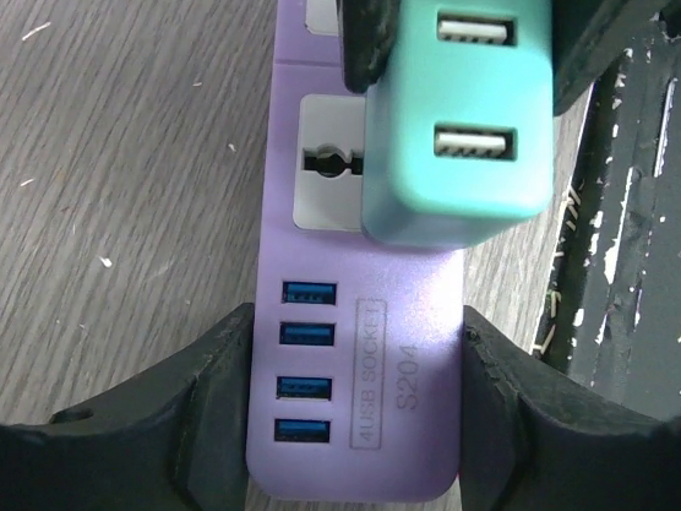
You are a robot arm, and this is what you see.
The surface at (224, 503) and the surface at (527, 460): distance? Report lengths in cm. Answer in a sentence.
In the real scene, the surface at (224, 503) and the surface at (527, 460) are separated by 6.4 cm, point to point.
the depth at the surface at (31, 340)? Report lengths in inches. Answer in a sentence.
In camera coordinates, the surface at (31, 340) has a depth of 5.8 in.
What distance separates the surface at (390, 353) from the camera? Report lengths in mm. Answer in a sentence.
The surface at (390, 353) appears at a camera distance of 120 mm.
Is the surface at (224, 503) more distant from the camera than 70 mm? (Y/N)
Y.
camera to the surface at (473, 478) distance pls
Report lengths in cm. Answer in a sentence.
In this image, the depth of the surface at (473, 478) is roughly 11.0 cm.
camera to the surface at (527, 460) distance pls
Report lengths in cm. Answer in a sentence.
The surface at (527, 460) appears at a camera distance of 7.4 cm.
